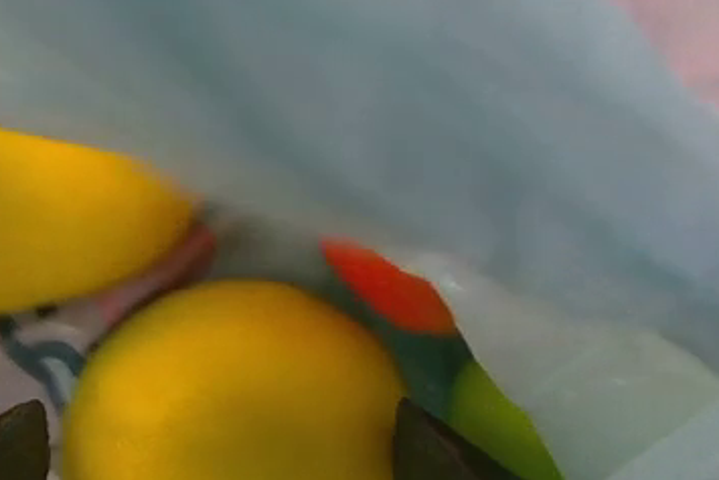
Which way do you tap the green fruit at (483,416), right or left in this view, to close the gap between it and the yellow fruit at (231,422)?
left
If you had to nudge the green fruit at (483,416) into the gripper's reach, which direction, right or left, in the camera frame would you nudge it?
left
